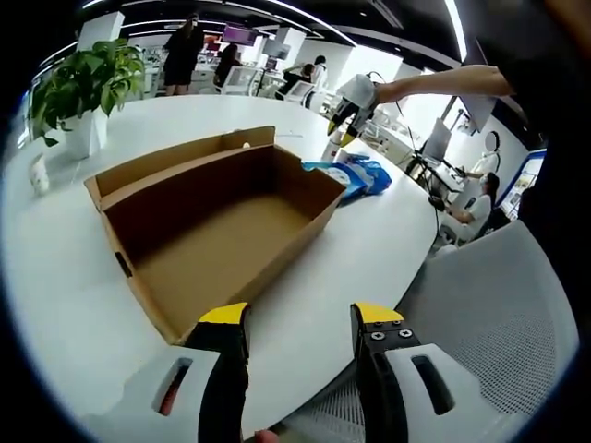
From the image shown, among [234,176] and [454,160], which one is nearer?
[234,176]

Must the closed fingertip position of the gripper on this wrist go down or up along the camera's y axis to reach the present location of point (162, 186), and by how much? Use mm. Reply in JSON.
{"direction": "up", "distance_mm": 88}

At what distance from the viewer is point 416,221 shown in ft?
1.698

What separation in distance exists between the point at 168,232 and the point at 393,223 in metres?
0.476

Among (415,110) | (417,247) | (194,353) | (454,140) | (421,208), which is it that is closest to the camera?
(194,353)

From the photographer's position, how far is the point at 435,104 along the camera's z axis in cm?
326.4

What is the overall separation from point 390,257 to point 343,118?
36.2 cm

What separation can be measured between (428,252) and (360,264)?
0.250 m

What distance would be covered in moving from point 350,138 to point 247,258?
1.267 ft

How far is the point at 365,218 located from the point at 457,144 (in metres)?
4.230

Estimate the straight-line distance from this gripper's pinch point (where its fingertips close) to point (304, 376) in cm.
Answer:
13.0

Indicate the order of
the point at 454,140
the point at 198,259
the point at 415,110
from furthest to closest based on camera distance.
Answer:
the point at 415,110 > the point at 454,140 > the point at 198,259

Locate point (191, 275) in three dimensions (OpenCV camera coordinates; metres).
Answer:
(-0.134, 0.068, 0.200)

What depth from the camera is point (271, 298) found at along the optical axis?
0.736 feet

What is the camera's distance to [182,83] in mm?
1756

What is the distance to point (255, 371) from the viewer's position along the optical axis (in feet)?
0.504

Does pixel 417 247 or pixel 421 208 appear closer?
pixel 417 247

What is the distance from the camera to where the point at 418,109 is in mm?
3593

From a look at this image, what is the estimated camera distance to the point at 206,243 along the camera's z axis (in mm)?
240

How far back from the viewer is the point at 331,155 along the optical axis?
0.503m

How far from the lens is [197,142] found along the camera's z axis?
0.336 meters

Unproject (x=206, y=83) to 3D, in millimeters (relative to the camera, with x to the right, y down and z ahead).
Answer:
(-1415, -1993, 2076)

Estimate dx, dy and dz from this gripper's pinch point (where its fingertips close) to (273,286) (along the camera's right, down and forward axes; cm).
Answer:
(-3.5, 3.6, 11.3)

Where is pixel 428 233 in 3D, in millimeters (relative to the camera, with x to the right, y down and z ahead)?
(375, 41, 497)

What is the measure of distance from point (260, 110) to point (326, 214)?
2.512 feet

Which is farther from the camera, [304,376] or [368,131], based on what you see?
[368,131]

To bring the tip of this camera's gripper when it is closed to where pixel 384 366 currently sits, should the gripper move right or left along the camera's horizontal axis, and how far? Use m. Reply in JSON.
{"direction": "right", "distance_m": 0.033}
